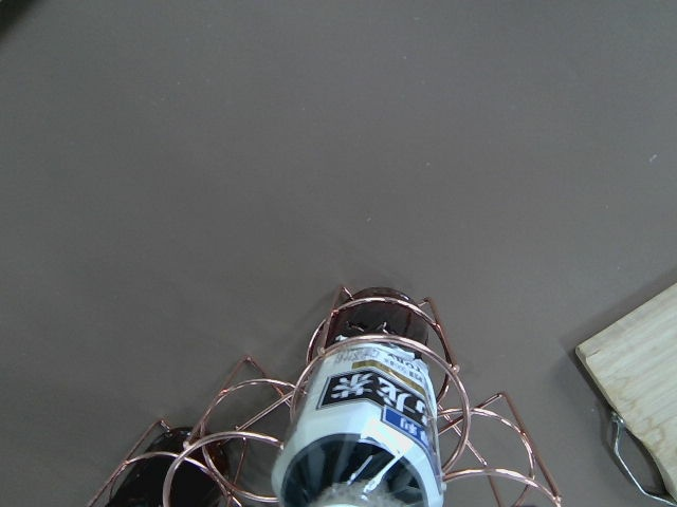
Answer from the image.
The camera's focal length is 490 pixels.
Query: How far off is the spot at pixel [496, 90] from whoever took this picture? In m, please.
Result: 0.312 m.
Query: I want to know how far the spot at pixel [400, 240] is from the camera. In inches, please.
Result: 13.3 in.
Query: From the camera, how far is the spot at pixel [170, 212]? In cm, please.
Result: 32.8 cm.
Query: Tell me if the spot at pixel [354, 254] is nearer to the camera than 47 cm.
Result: Yes.
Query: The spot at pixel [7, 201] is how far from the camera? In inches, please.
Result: 12.7 in.
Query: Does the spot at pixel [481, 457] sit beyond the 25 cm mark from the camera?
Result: Yes.
